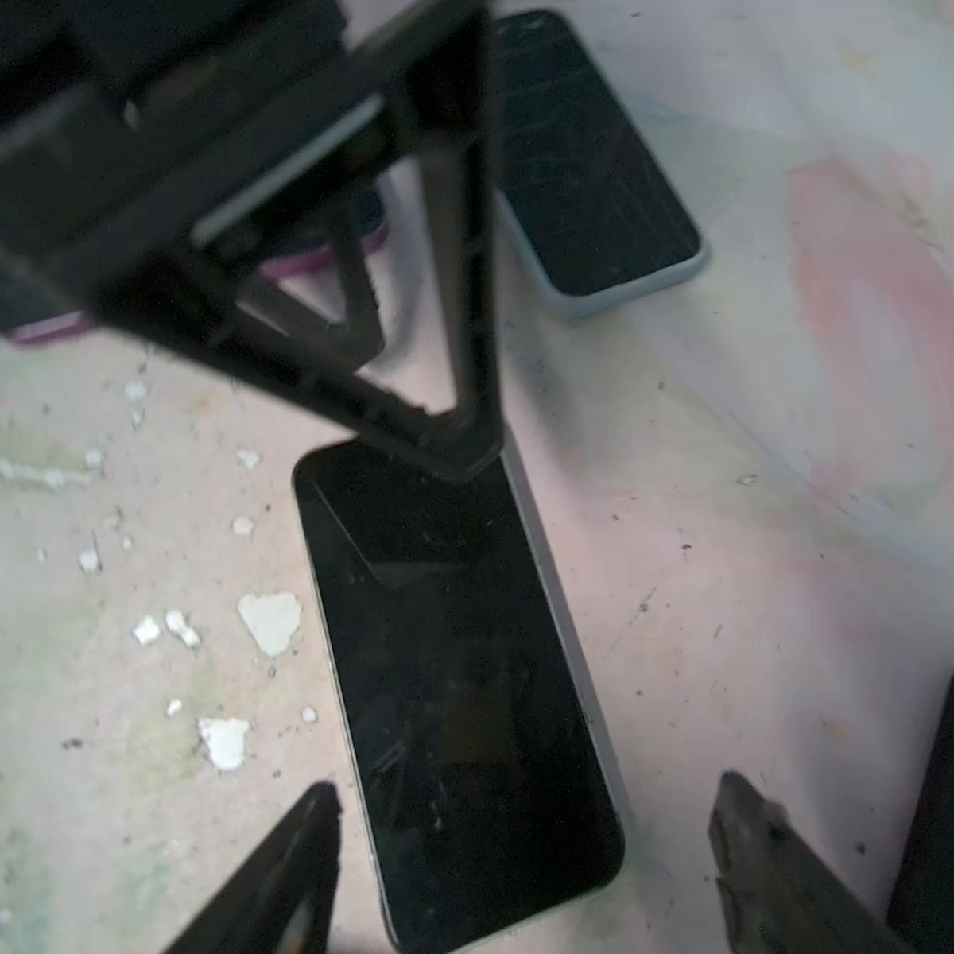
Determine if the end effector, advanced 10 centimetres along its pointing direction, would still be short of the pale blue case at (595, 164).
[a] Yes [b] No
a

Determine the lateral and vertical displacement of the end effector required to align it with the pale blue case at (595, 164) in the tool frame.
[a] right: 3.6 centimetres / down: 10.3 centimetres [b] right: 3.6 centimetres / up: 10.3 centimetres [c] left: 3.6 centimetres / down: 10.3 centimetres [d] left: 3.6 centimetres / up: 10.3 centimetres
b

